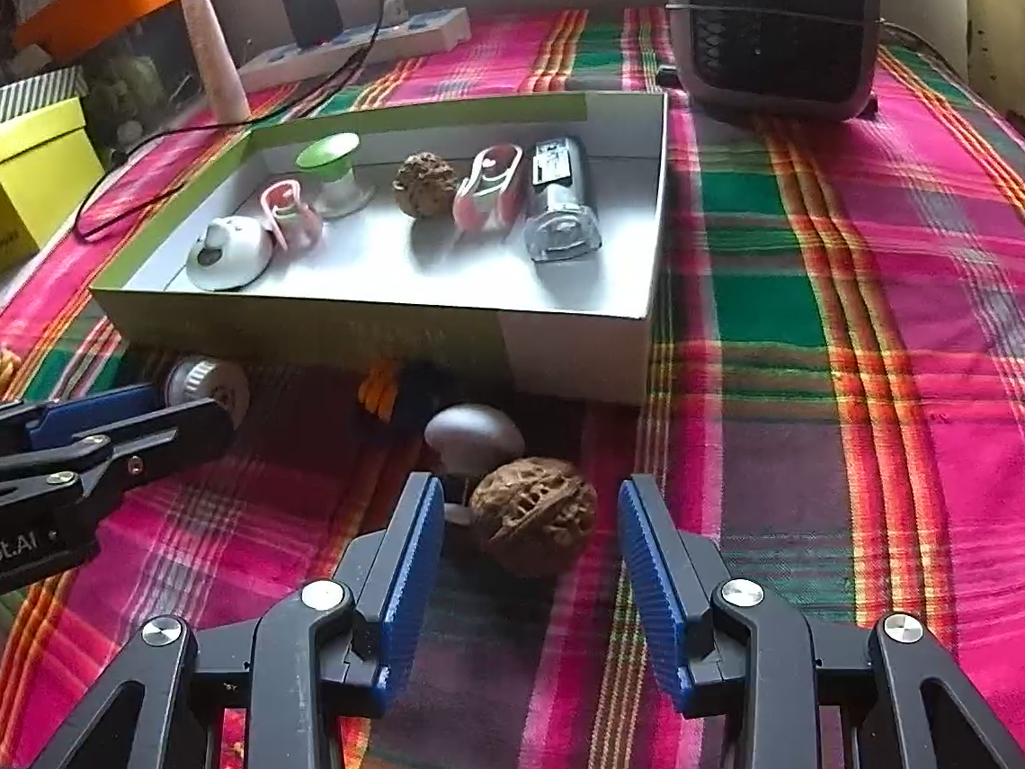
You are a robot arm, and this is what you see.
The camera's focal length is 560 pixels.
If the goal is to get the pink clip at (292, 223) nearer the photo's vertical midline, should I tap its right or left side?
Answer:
Left
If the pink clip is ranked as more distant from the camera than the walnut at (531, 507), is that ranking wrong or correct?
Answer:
Correct
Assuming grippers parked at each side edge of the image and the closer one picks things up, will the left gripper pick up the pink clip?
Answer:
Yes
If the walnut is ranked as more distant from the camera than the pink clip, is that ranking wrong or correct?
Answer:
Wrong
